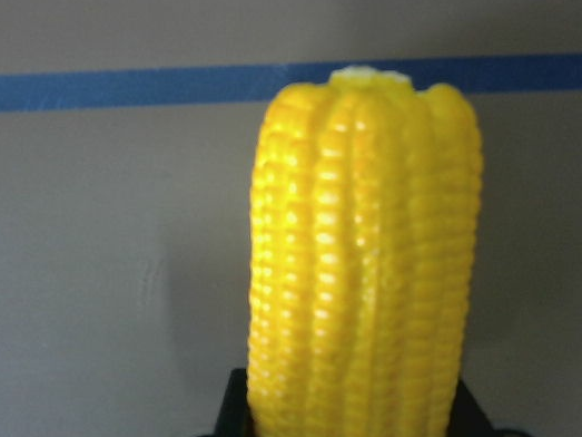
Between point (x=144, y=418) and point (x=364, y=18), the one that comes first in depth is point (x=364, y=18).
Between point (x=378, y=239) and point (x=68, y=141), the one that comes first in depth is point (x=378, y=239).
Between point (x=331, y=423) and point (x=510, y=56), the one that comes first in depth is point (x=331, y=423).
